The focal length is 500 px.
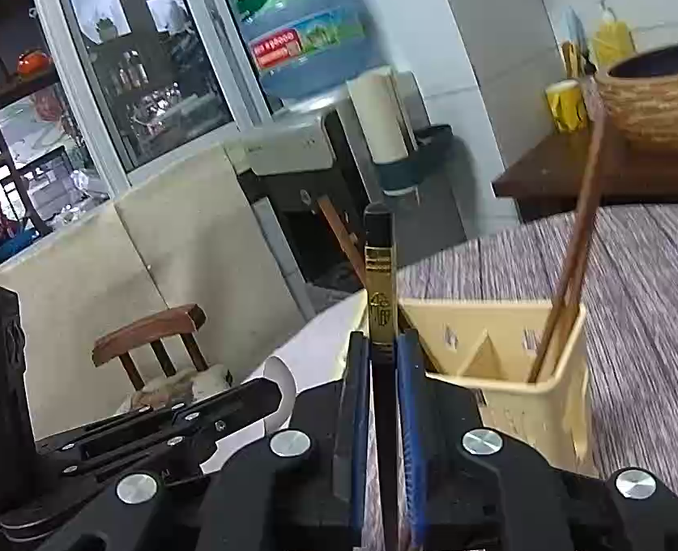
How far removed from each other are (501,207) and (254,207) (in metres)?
0.581

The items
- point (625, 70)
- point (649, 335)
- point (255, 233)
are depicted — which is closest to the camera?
point (649, 335)

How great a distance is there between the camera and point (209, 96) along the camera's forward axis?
115.8 cm

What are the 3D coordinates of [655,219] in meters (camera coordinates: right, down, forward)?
(0.415, -0.065, 0.559)

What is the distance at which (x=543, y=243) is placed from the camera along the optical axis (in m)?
0.637

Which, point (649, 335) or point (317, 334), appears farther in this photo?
point (317, 334)

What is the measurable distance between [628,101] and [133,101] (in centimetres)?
104.7

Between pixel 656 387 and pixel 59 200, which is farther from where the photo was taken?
pixel 59 200

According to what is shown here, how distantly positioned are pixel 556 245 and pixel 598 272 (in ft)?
0.332

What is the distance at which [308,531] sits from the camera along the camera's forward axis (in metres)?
0.071

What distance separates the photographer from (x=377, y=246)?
10.7cm

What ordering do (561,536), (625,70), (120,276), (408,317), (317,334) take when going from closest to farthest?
(561,536), (408,317), (317,334), (625,70), (120,276)

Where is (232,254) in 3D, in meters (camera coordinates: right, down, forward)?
(-0.252, -0.048, 1.167)

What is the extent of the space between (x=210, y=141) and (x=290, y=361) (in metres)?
0.722

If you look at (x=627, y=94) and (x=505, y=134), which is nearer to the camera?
(x=627, y=94)

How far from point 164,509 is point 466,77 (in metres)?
0.998

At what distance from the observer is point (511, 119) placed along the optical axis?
98.9cm

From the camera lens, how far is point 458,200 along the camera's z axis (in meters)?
1.127

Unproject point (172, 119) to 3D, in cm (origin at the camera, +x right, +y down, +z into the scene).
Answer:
(-40.8, -36.7, 112.0)

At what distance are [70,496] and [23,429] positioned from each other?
0.036 meters

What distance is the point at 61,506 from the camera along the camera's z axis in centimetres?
13.6

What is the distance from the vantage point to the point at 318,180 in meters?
0.988

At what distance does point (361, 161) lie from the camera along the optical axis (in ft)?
3.102
